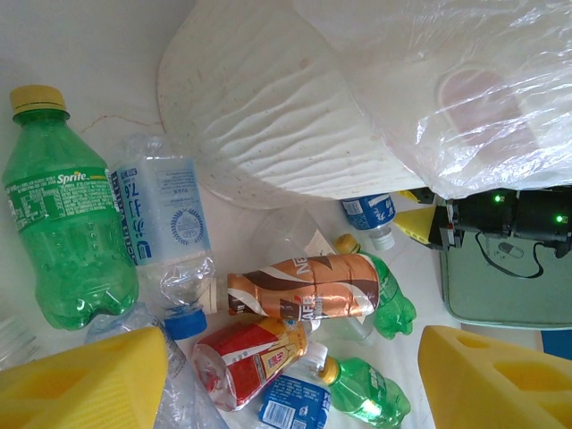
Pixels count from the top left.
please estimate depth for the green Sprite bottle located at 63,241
I'd estimate 21.4 cm.
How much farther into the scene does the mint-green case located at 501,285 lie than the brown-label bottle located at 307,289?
Depth difference is 30.0 cm.
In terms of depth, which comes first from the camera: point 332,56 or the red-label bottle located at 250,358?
Point 332,56 is closer to the camera.
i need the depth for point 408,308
Maybe 47.0 cm.
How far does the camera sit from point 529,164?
Maybe 17.0 cm.
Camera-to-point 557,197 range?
About 36.2 cm.
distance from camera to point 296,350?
Point 296,350 sits about 32.8 cm away.
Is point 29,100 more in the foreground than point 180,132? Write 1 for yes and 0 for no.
1
